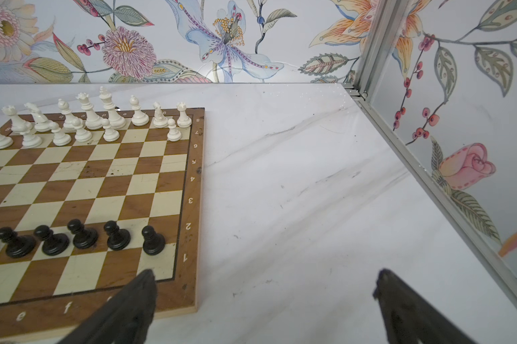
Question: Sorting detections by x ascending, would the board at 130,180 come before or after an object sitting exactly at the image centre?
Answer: before

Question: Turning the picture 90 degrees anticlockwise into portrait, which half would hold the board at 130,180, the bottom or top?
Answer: bottom

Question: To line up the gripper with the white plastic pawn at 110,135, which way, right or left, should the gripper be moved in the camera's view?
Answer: left

